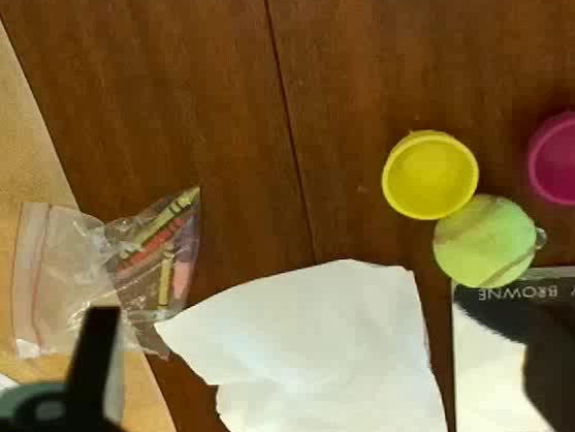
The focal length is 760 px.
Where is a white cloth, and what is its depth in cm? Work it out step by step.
Pixel: (308, 344)
Opposite edges: (218, 395), (427, 349)
Span in pixels = sqrt((427 - 218)^2 + (395 - 349)^2) = 214 px
Actual span: about 17.3 cm
Depth = focal length * actual span / span in pixels = 760 * 17.3 / 214 = 61.4 cm
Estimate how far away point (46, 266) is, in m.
0.576
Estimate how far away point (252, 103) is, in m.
0.511
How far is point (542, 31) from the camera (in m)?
0.456
